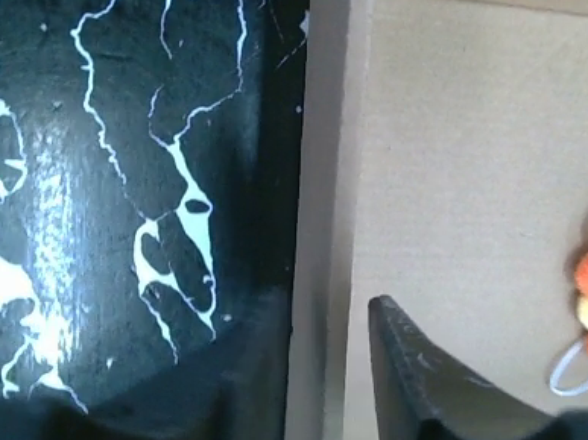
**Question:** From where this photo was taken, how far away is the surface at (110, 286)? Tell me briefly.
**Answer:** Looks like 18.6 cm.

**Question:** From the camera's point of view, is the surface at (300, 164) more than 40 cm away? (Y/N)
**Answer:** N

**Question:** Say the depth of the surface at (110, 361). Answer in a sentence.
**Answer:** It's roughly 19.1 cm from the lens.

